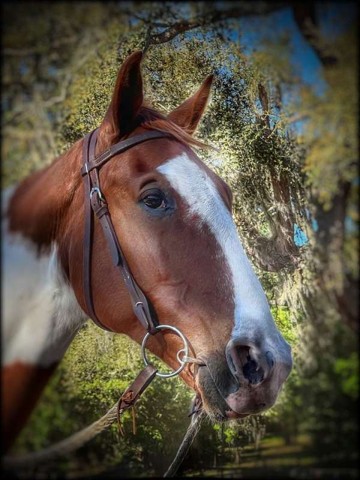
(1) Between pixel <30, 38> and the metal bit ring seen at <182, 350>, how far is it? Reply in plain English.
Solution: roughly 21.1in
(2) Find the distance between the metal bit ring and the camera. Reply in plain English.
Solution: That's 40.4in.
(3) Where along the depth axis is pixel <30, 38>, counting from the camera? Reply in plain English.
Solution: Its depth is about 41.4in.
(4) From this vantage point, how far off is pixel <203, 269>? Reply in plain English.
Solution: 40.5in or so.
